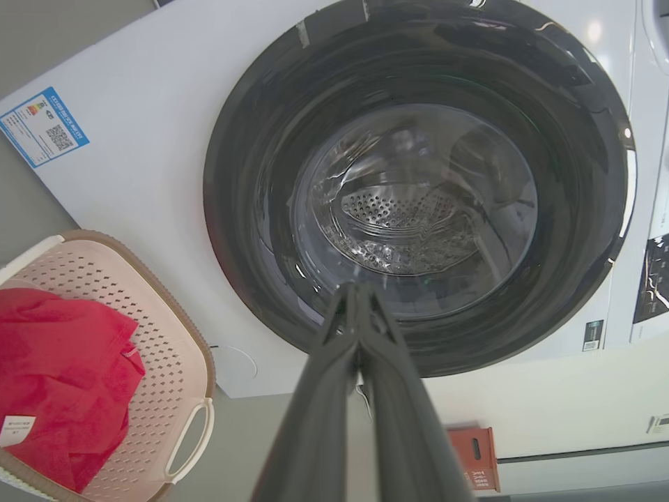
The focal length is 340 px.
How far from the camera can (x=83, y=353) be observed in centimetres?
39.3

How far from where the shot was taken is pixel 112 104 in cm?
37.1

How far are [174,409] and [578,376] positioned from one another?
47.41 inches

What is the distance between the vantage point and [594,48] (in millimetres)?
292

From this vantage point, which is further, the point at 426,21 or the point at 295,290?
the point at 295,290

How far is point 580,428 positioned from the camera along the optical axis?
48.51 inches

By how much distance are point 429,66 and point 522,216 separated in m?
0.207

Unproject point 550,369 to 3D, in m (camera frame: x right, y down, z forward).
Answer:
(0.711, 0.393, 1.059)

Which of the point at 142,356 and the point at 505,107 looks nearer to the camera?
the point at 505,107

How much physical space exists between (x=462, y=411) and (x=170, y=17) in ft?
4.479

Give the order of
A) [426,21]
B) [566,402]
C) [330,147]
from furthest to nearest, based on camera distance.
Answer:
[566,402] → [330,147] → [426,21]

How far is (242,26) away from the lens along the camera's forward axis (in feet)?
1.009

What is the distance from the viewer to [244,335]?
0.544 metres

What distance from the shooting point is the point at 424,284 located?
47.4cm

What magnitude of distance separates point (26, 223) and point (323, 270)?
0.365 metres

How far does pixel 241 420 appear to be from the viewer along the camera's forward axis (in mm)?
664

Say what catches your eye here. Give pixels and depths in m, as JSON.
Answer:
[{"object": "small red crate", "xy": [474, 456], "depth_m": 1.196}]

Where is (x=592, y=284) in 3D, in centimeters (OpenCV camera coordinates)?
(31.2, 4.1, 38.1)
